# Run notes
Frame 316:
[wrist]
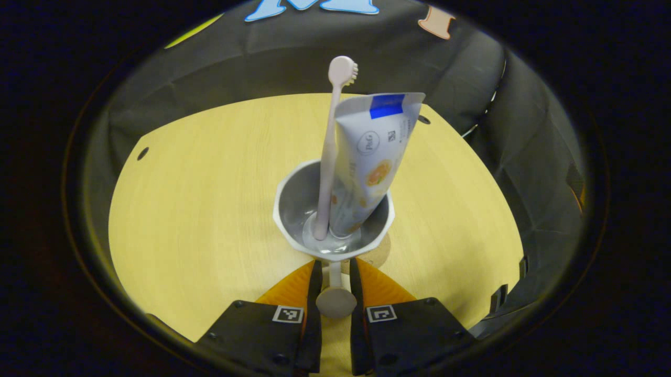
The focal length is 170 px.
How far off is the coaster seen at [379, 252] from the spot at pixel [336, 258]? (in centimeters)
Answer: 14.6 centimeters
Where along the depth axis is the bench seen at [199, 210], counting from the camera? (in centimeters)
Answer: 20.5 centimeters
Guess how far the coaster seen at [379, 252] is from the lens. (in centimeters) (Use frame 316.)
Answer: 21.9 centimeters
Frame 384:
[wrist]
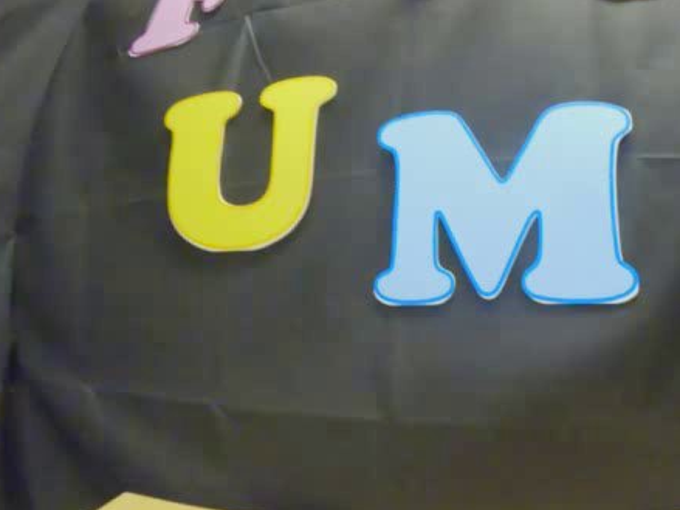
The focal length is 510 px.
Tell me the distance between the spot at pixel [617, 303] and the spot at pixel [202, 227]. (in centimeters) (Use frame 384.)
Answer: 62.4 centimeters
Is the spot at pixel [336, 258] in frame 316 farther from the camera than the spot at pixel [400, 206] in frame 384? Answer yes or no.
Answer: no
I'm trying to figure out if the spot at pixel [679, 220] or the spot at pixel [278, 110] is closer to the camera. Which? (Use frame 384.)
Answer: the spot at pixel [679, 220]
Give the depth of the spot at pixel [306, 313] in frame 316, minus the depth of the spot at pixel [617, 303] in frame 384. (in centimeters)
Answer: -49.8 centimeters
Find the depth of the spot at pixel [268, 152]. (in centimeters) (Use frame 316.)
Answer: 28.4 centimeters
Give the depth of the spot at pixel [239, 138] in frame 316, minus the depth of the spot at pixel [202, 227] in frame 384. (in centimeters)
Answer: -47.4 centimeters
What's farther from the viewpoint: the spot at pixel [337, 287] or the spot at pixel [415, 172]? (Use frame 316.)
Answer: the spot at pixel [415, 172]
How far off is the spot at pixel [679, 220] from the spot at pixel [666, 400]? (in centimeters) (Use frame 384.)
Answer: 28.8 centimeters
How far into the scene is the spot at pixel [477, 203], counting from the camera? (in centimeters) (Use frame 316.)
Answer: 29.4 centimeters
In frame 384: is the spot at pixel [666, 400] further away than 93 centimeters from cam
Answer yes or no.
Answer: no
